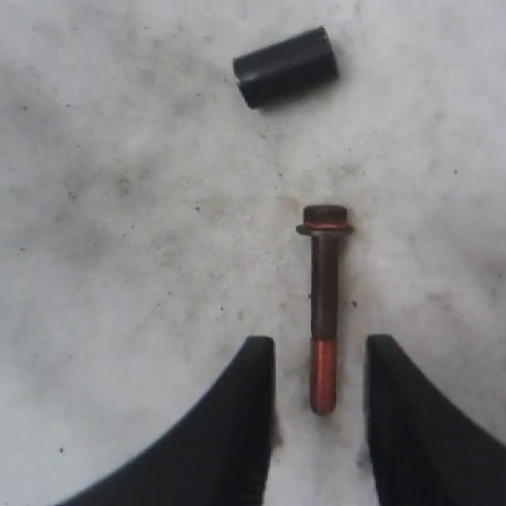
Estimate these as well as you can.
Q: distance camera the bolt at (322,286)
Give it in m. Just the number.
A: 0.18
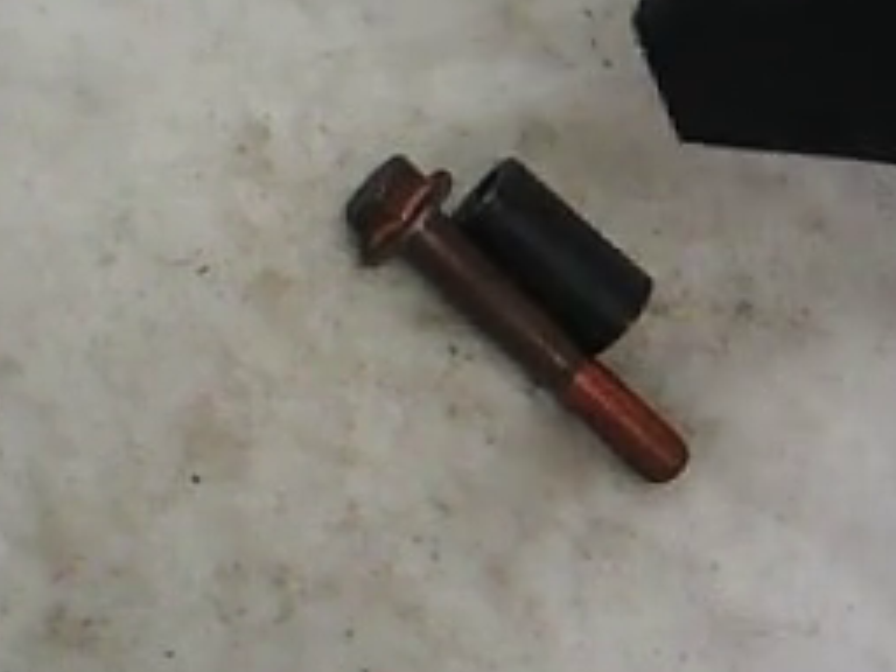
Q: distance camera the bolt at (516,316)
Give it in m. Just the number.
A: 0.29
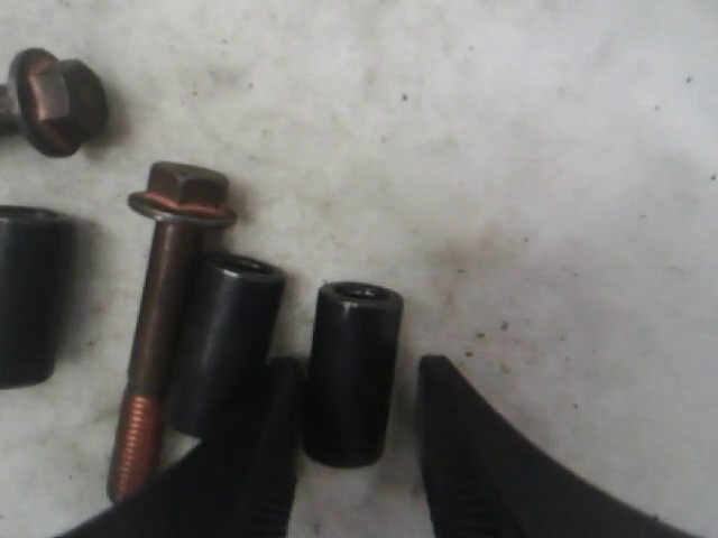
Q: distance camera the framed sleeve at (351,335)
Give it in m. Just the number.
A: 0.11
